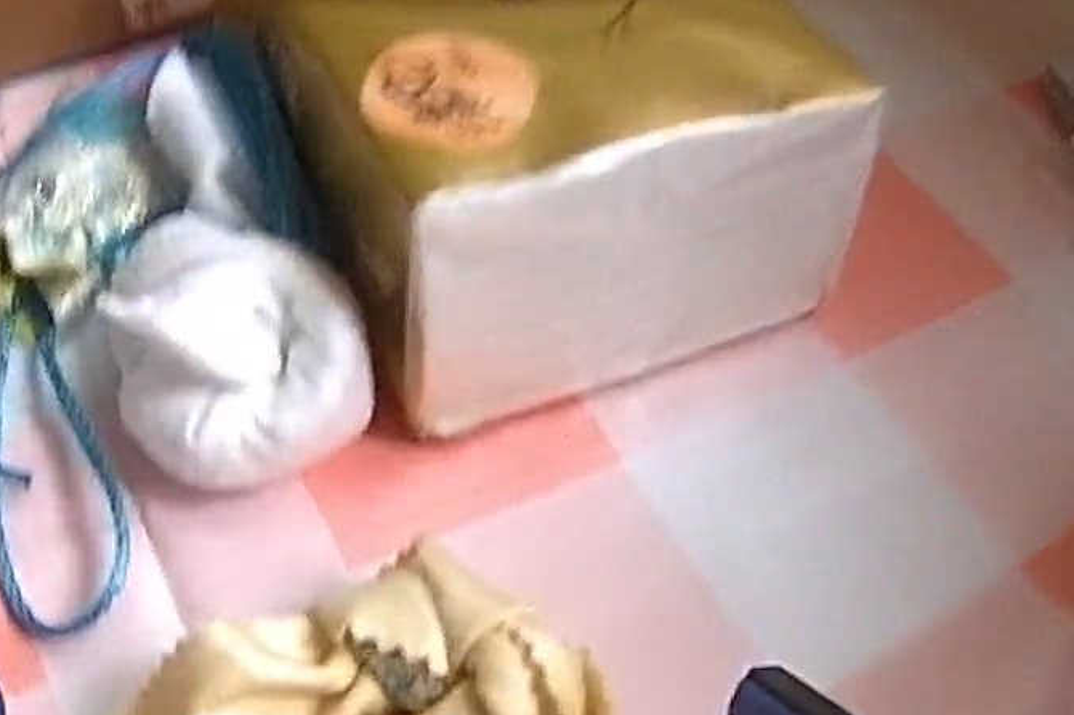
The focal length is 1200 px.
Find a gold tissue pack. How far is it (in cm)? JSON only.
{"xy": [544, 74], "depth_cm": 20.0}
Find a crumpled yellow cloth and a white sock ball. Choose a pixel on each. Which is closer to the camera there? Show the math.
Crumpled yellow cloth: pixel (367, 699), depth ≈ 17.0 cm
White sock ball: pixel (239, 347), depth ≈ 19.9 cm
Comparison: 17.0 < 19.9
Closer to the camera: crumpled yellow cloth
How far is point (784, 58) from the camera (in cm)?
20.4
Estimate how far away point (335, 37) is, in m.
0.210
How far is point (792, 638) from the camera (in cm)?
19.5
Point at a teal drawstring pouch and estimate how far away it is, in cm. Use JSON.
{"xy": [79, 202], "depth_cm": 23.9}
